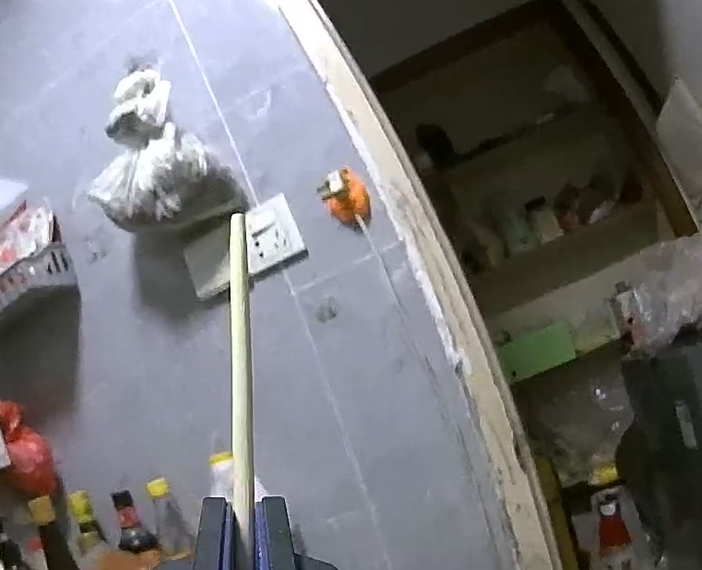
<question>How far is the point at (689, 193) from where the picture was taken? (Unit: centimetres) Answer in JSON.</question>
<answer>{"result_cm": 155}</answer>
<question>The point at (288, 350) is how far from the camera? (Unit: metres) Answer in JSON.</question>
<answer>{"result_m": 0.74}</answer>
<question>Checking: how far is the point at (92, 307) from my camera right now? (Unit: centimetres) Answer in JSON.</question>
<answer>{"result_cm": 85}</answer>
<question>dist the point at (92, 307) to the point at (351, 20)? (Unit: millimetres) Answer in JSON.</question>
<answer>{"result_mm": 1486}</answer>
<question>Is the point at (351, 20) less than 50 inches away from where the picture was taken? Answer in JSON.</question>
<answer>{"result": false}</answer>
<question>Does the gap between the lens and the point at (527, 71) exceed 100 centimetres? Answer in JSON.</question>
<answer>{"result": true}</answer>
